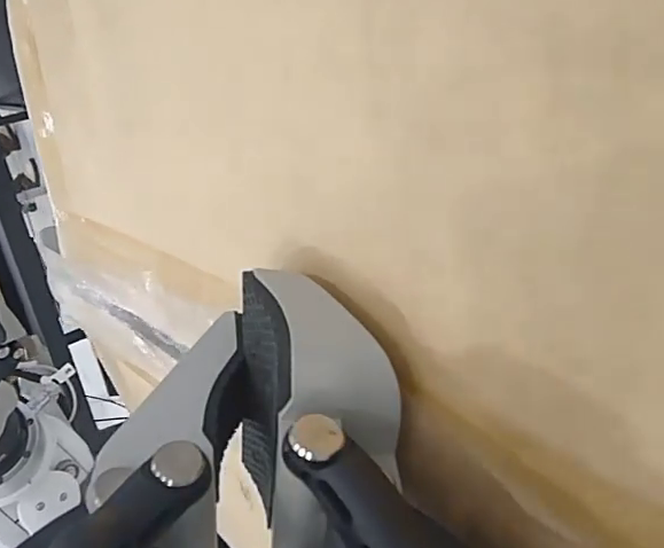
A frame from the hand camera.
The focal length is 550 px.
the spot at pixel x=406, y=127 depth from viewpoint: 7.9 centimetres.
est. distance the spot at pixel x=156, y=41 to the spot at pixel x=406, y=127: 7.8 centimetres.
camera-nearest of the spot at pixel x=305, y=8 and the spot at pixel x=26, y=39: The spot at pixel x=305, y=8.
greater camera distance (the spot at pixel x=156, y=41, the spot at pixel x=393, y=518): The spot at pixel x=156, y=41.
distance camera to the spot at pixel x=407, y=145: 8.0 centimetres.
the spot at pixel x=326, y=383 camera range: 9.0 centimetres.
